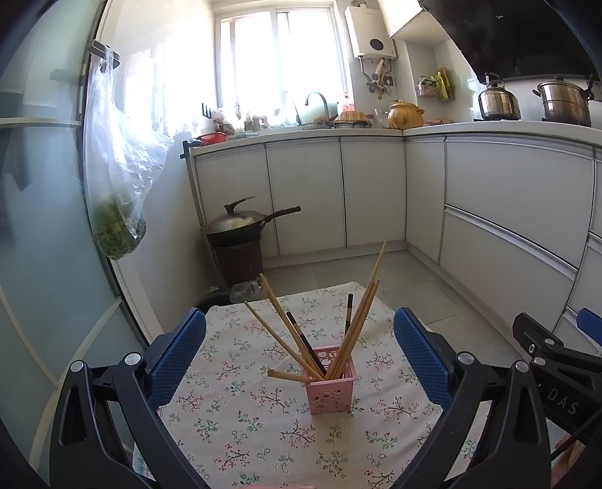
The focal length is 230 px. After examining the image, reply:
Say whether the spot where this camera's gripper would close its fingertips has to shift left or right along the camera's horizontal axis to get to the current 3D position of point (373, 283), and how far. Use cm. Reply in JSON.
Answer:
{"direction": "right", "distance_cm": 10.7}

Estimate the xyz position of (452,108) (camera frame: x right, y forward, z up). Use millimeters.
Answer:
(1105, 1208, 1012)

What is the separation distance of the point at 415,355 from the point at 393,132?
4.444 ft

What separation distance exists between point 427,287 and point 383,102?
147.0 cm

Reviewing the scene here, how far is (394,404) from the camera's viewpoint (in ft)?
0.995

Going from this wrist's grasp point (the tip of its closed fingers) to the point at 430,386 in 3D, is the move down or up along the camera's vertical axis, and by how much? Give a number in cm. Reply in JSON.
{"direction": "down", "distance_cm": 2.0}

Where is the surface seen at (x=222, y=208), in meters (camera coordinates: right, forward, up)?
(-0.441, 1.239, 0.208)

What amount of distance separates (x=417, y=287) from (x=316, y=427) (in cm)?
96.2

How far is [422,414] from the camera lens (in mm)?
271

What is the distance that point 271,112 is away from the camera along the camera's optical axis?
1.606m

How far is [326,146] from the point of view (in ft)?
3.834

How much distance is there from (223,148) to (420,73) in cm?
150.5

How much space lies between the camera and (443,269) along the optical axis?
3.405ft

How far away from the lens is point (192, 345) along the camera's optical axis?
9.1cm

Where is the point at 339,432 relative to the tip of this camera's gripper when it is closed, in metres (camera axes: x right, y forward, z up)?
(0.060, 0.146, -0.259)

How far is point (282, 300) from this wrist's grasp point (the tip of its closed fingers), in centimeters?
51.9

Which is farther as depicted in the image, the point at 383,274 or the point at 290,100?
the point at 290,100

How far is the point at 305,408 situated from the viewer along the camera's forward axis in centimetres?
33.0

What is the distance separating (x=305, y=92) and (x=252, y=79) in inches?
18.46

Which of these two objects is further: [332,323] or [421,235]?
[421,235]

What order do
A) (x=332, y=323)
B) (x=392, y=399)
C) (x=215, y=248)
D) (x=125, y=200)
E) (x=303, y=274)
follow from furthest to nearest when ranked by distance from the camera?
(x=303, y=274) > (x=215, y=248) > (x=332, y=323) > (x=392, y=399) > (x=125, y=200)

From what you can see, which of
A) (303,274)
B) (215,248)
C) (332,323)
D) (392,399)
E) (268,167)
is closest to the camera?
(392,399)

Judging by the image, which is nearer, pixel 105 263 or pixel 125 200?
pixel 125 200

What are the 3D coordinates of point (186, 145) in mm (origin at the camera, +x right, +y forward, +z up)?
(-444, 762, 391)

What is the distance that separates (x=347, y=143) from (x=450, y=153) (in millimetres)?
561

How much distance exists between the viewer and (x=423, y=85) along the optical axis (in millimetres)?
1167

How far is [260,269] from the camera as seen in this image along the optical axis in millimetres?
1175
